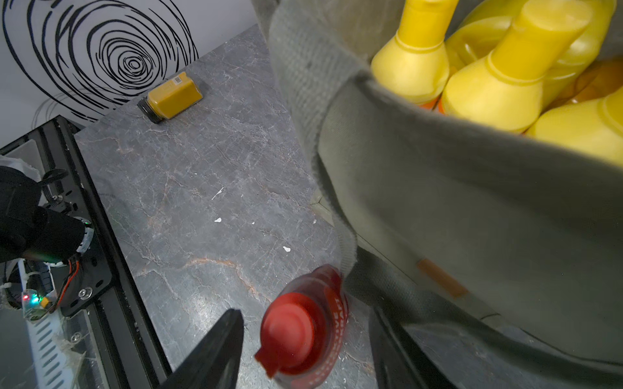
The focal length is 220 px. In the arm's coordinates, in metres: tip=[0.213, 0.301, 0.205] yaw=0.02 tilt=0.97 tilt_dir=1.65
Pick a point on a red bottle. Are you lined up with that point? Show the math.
Red bottle: at (303, 329)
Going straight down, the gripper lands at: (306, 317)
Error right in the image ≈ -0.001 m
Error up in the image ≈ -0.004 m
Image right, in the arm's axes = (cos(yaw), sin(yaw)) = (cos(0.02), sin(0.02)) = (1.000, 0.020)
Image up, in the arm's axes = (-sin(yaw), cos(yaw)) = (-0.020, 1.000)
Move = error right · image right + error up · image up = -0.001 · (1.000, 0.020) + (-0.004) · (-0.020, 1.000) = (-0.001, -0.004) m
Goal = tip + move = (0.213, 0.301) + (-0.001, -0.004) = (0.212, 0.297) m
Distance to move = √((-0.001)² + (-0.004)²) = 0.004 m
Lined up (within 0.02 m)? 0.004 < 0.02, so yes
